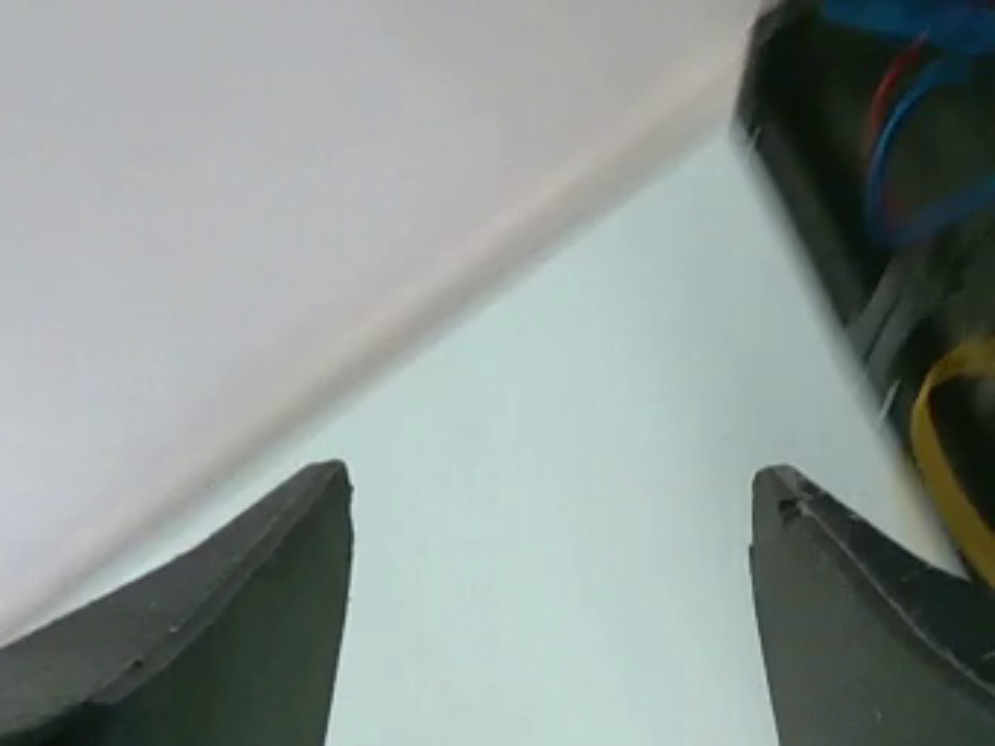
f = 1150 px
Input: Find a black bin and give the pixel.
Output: (794,176)
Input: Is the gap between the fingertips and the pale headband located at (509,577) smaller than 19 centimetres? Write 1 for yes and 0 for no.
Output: Can't see any pale headband.
